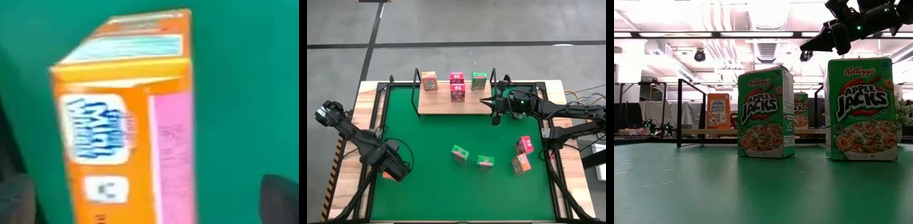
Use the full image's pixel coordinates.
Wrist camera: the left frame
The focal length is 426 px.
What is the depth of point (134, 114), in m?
0.120
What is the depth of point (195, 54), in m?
0.236
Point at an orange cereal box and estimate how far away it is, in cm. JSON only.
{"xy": [126, 140], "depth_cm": 12.3}
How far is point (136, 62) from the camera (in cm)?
11.9
